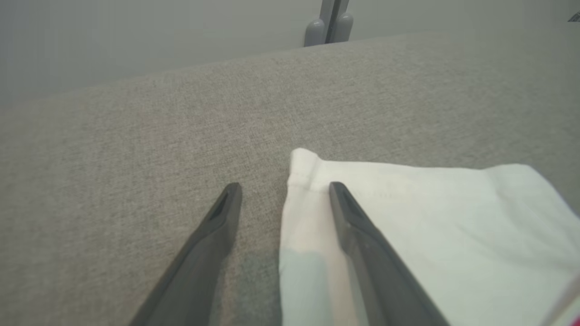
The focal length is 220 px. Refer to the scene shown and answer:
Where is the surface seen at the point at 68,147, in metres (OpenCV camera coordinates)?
(-0.113, -0.012, 0.106)

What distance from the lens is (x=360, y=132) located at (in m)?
0.13

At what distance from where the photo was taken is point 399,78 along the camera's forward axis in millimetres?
162

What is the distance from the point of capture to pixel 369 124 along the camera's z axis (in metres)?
0.13

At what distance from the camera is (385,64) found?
171 millimetres

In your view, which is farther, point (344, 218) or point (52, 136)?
point (52, 136)

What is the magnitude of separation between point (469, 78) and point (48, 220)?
277 mm

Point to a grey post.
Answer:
(329, 24)

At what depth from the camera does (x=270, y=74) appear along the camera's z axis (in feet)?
0.49

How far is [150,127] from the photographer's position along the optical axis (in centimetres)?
11.6

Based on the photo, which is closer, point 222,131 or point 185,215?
point 185,215

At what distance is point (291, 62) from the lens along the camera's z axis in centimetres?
16.2

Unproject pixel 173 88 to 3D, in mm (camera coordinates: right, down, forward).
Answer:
(-74, -52, 136)

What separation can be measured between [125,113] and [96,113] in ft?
0.05

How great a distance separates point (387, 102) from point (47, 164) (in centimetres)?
19.0

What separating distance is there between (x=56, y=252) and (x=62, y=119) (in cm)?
7.9

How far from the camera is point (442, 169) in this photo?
0.386 ft

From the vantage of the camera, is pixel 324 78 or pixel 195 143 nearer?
pixel 195 143
